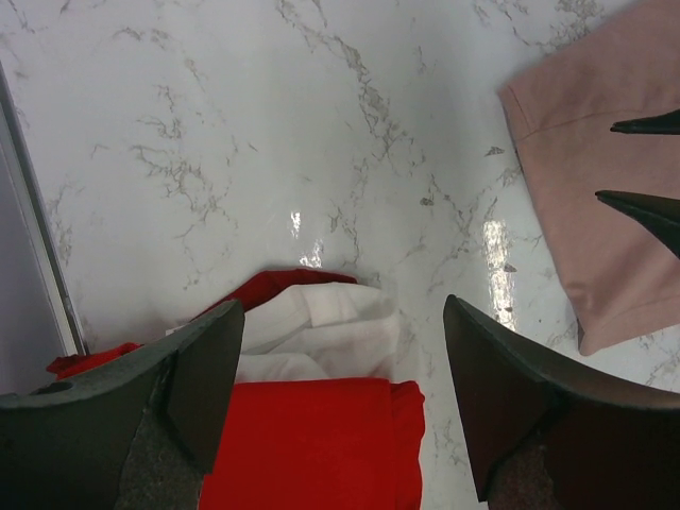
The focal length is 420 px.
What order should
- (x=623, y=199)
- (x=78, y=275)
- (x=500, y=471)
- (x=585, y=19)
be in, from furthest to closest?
(x=78, y=275) > (x=585, y=19) > (x=623, y=199) > (x=500, y=471)

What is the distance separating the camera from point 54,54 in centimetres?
29.8

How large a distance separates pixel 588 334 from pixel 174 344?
13.23 inches

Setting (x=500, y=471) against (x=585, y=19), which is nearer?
(x=500, y=471)

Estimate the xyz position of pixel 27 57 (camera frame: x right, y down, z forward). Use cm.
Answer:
(-23.1, -14.4, 29.9)

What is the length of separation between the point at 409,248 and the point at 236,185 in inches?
5.54

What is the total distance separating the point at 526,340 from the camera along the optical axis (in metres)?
0.10

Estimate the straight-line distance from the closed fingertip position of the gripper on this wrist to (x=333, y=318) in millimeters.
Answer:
155

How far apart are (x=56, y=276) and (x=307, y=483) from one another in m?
0.25

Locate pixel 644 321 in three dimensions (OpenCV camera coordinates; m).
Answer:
(0.242, 0.053, 0.334)

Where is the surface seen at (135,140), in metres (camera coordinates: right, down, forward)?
(-0.157, -0.087, 0.309)

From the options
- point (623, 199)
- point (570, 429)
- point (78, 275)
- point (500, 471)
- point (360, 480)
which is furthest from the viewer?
point (78, 275)

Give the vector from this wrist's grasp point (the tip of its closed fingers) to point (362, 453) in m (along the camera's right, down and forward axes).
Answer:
(0.012, 0.101, 0.102)

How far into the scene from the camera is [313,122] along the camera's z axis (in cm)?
30.8

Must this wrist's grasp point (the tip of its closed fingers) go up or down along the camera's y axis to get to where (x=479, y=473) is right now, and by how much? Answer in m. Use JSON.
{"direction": "down", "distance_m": 0.040}

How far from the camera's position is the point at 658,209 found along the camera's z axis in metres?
0.20

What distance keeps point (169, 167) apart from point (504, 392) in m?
0.29

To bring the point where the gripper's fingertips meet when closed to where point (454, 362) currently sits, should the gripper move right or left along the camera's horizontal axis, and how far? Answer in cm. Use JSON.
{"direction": "right", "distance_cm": 3.7}

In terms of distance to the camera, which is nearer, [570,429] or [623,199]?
[570,429]

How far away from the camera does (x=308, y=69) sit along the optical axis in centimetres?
30.1

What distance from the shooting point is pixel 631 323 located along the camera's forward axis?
1.097 ft

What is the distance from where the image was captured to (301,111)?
0.31 metres

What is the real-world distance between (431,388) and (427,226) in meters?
0.14

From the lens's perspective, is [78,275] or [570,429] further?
[78,275]

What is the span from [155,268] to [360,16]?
0.24m

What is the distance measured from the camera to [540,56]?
0.30 metres

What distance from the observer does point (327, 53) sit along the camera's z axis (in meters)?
0.30
